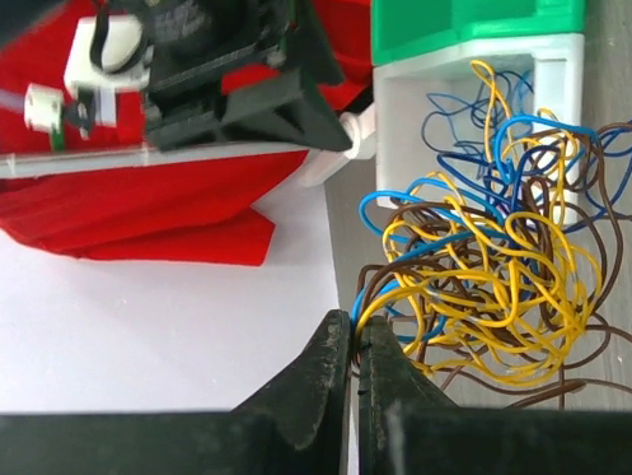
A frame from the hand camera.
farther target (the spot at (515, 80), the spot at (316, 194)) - The spot at (316, 194)
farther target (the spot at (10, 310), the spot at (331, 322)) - The spot at (10, 310)
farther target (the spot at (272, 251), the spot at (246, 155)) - The spot at (272, 251)
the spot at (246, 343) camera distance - 77.8 cm
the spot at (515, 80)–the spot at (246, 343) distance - 51.8 cm
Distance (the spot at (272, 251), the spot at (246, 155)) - 17.4 cm
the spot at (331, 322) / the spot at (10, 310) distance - 67.1 cm
